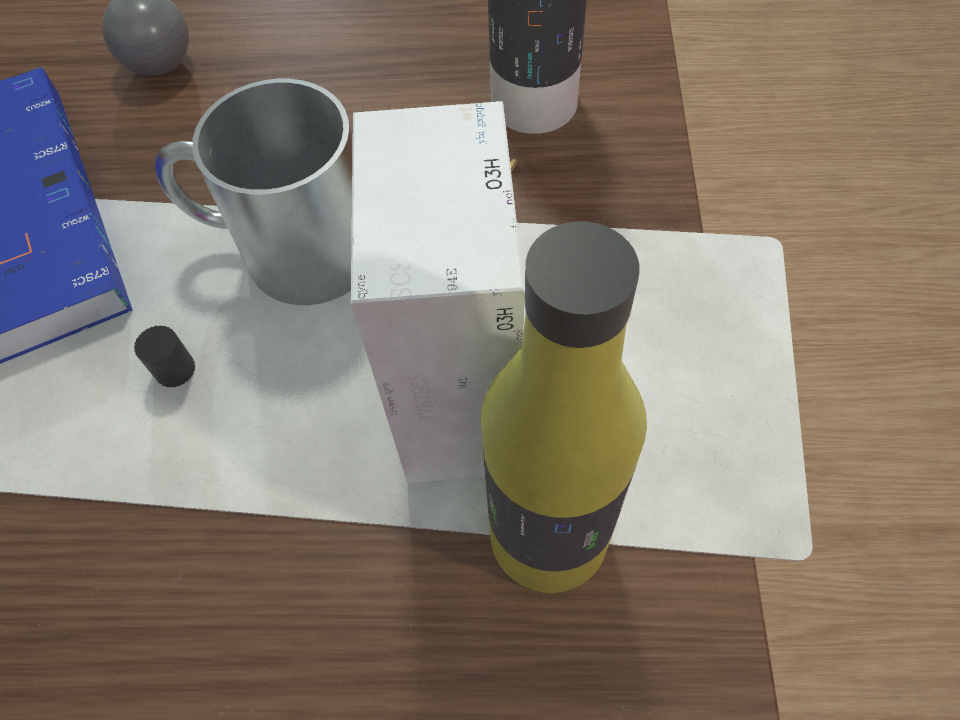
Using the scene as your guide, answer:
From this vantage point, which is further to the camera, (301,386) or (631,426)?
(301,386)

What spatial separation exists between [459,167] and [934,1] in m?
1.67

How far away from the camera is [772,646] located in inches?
39.85

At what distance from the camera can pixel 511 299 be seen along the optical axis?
0.29 metres

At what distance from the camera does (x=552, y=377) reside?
0.24 meters

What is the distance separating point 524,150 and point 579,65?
64 millimetres

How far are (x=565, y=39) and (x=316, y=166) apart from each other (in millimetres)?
169

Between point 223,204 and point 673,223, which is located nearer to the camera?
point 223,204

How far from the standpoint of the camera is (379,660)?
39.1 cm

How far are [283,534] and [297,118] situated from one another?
231mm

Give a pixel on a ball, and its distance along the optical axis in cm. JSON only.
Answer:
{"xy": [145, 35], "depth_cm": 55.2}

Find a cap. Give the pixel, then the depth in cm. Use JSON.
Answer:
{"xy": [164, 356], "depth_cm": 44.2}

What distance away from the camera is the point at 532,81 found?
51.5cm

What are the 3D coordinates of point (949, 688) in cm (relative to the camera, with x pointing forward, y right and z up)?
(98.2, 56.3, -39.4)

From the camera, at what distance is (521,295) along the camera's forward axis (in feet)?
0.93

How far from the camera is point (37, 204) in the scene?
1.656ft

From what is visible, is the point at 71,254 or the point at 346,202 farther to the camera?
the point at 71,254

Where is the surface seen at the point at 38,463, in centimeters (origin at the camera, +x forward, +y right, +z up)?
(44.6, -24.1, -5.6)

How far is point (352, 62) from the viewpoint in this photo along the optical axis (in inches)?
23.43
